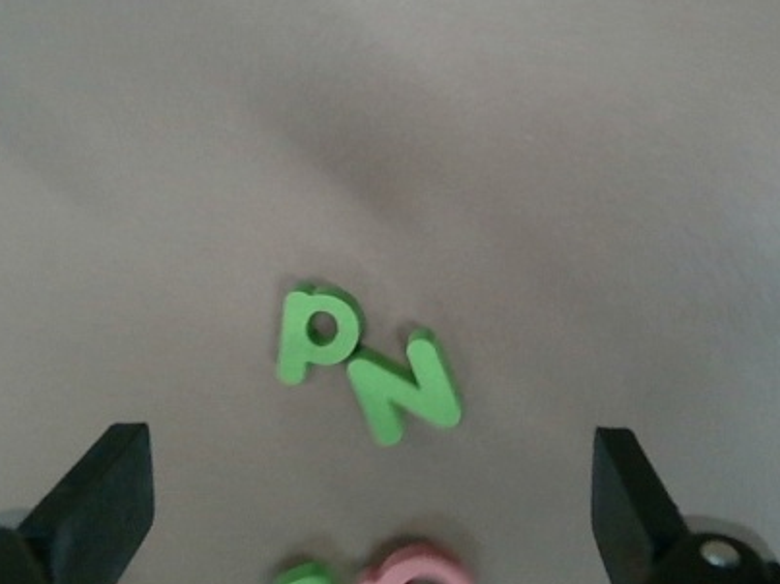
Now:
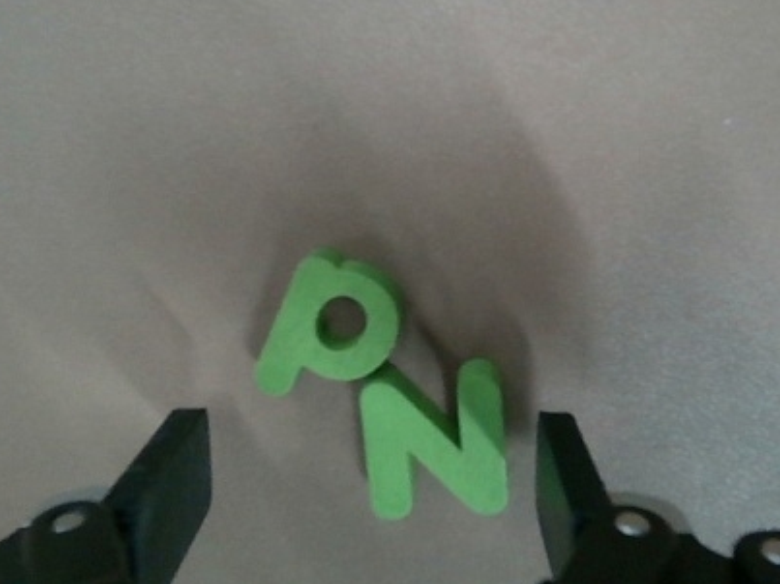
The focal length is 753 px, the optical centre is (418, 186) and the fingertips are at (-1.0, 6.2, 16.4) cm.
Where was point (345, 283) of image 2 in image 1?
[317, 303]
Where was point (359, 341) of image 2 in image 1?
[336, 337]
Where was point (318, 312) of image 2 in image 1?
[306, 324]
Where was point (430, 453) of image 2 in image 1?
[402, 396]
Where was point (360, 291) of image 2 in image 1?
[328, 305]
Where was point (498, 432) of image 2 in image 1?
[440, 371]
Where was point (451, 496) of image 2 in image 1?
[424, 420]
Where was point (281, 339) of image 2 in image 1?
[288, 347]
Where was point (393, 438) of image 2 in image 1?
[376, 392]
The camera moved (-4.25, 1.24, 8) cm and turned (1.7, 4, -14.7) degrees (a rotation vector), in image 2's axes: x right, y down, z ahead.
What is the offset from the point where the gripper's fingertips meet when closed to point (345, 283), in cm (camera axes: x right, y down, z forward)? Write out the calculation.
In image 1: (317, 303)
Lens distortion: small
With the camera's turn undone = (317, 303) rotated by (-1.7, -4, 14.7) degrees = (233, 291)
Parallax in x = 233 − 345 = -112 px
Pixels from centre = 233 − 418 = -185 px
Depth = (focal length × move right − pixels from centre × move ahead) ÷ parallax = (753 × (-4.25) − (-185) × 8) ÷ (-112) = (-3200.25 − (-1480)) ÷ (-112) = -1720.25 ÷ (-112) = 15.4 cm
Right of the camera = (x − centre x) × depth ÷ focal length = (345 − 418) × 15.4 ÷ 753 = -1.5 cm
Down from the camera = (y − centre y) × depth ÷ focal length = (283 − 186) × 15.4 ÷ 753 = 2.0 cm
Offset = (right, down, depth) − fingertips = (-1.5, 2.0, 15.4) − (-1.0, 6.2, 16.4) = (-0.5, -4.2, -1.0) cm
If I closed now, would that point be between the fingertips? no
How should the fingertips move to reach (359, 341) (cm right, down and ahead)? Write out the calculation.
In image 1: (336, 337)
Lens distortion: small
With the camera's turn undone = (336, 337) rotated by (-1.7, -4, 14.7) degrees = (243, 329)
Parallax in x = 243 − 359 = -116 px
Pixels from centre = 243 − 418 = -175 px
Depth = (focal length × move right − pixels from centre × move ahead) ÷ parallax = (753 × (-4.25) − (-175) × 8) ÷ (-116) = (-3200.25 − (-1400)) ÷ (-116) = -1800.25 ÷ (-116) = 15.5 cm
Right of the camera = (x − centre x) × depth ÷ focal length = (359 − 418) × 15.5 ÷ 753 = -1.2 cm
Down from the camera = (y − centre y) × depth ÷ focal length = (341 − 186) × 15.5 ÷ 753 = 3.2 cm
Offset = (right, down, depth) − fingertips = (-1.2, 3.2, 15.5) − (-1.0, 6.2, 16.4) = (-0.2, -3.0, -0.9) cm
If I closed now, would that point be between the fingertips? no
